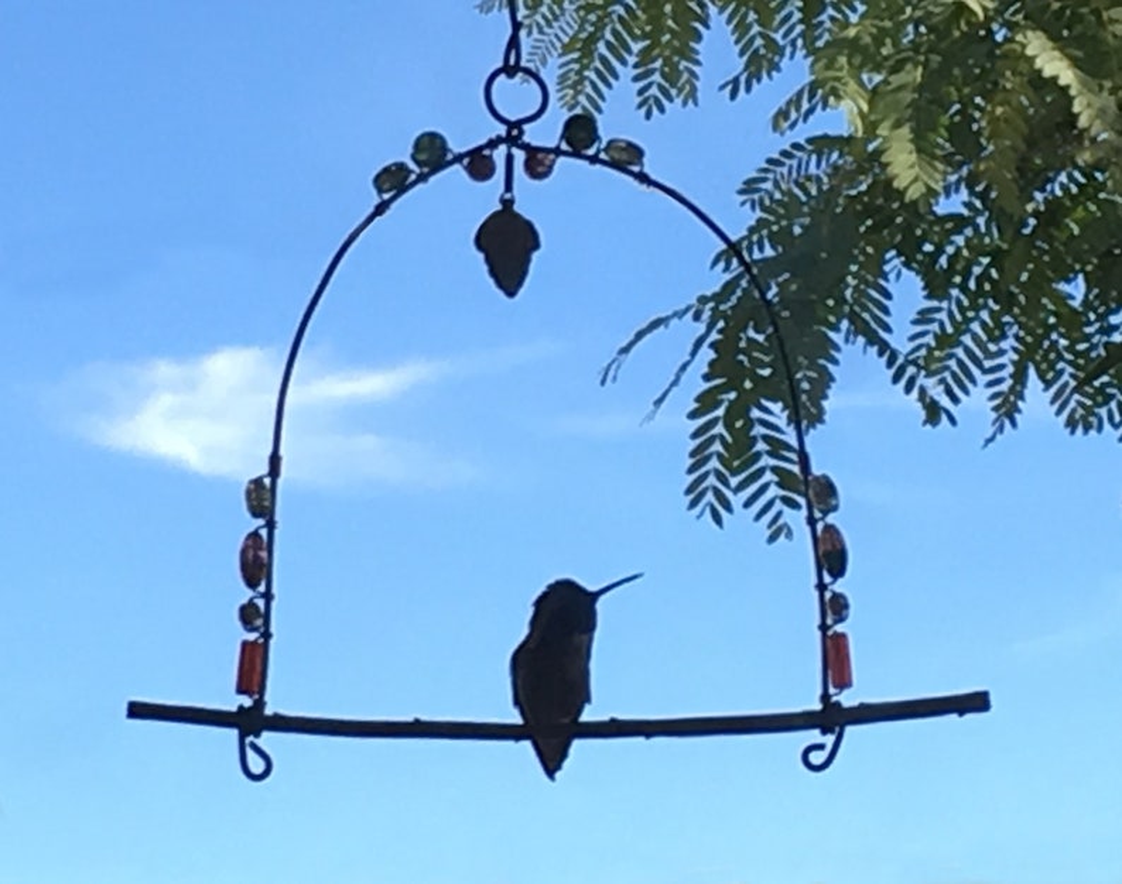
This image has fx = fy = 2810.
The range from the camera to the hummingbird silhouette near 557,665 is 1149mm.
Taking depth into account, the pine cone pendant near 508,246 and the hummingbird silhouette near 557,665 are 175mm apart.
Measured from the camera, the pine cone pendant near 508,246 is 1169mm away.
Going straight from the point at 912,143 to the horizontal perch bar near 587,726 covers 276mm.
